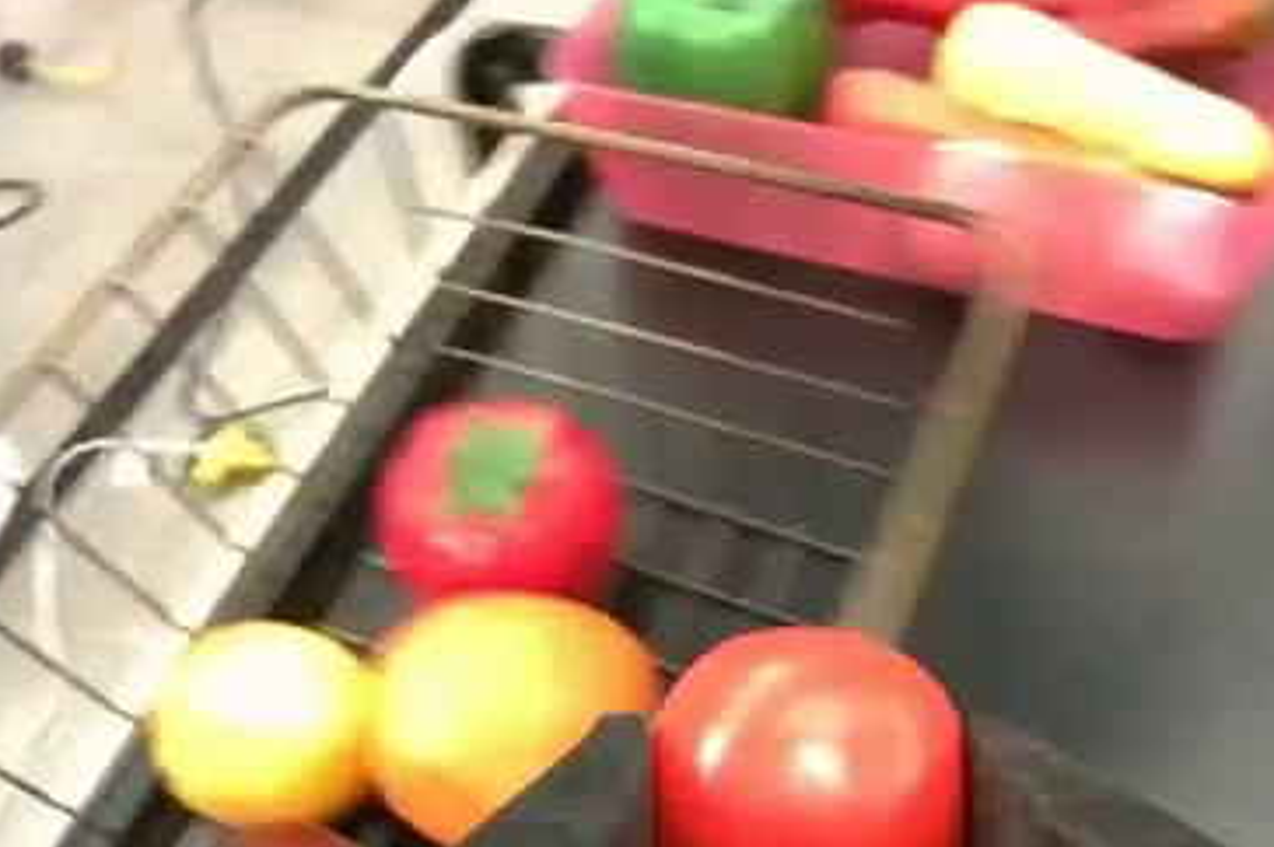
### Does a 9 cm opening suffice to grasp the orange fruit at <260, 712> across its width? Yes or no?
yes

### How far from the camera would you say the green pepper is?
39.2 cm

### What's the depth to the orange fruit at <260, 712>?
28.4 cm

